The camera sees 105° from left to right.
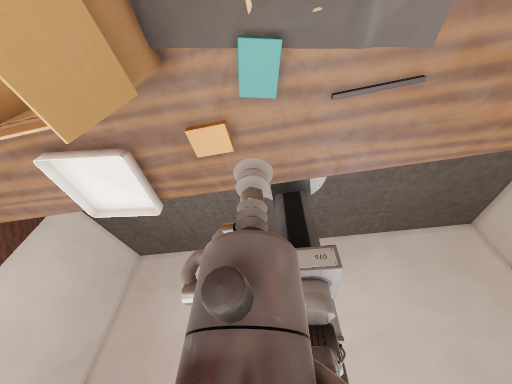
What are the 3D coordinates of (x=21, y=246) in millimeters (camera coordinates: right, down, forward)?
(-1625, 378, 1379)

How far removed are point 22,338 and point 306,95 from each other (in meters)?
2.22

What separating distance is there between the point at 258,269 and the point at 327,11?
38.5cm

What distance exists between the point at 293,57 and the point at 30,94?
0.34m

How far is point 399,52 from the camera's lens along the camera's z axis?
33.4cm

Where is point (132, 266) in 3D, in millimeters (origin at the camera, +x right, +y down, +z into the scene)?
(-1418, 855, 2285)

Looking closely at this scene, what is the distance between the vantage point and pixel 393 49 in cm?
33.1

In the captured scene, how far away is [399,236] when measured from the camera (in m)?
1.94

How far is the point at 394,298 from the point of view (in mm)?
1608

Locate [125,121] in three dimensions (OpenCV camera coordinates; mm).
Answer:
(-280, -151, 427)

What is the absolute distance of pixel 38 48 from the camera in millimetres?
159

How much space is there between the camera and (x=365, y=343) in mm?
1456

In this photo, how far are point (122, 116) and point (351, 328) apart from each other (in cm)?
193.3

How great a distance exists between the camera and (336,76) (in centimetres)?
36.1

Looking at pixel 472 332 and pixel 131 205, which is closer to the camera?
pixel 131 205

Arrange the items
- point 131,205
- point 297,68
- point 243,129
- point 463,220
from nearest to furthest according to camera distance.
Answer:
point 297,68 → point 243,129 → point 131,205 → point 463,220

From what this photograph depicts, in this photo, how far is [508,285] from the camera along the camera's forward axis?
1.52 metres

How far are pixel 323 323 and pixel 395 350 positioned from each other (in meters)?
1.36

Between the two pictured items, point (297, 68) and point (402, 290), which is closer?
point (297, 68)

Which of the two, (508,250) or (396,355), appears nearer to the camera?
(396,355)

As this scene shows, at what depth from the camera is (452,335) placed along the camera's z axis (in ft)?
4.57

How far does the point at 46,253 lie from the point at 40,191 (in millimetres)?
1413

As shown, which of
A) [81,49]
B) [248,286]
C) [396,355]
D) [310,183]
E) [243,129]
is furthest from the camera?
[396,355]
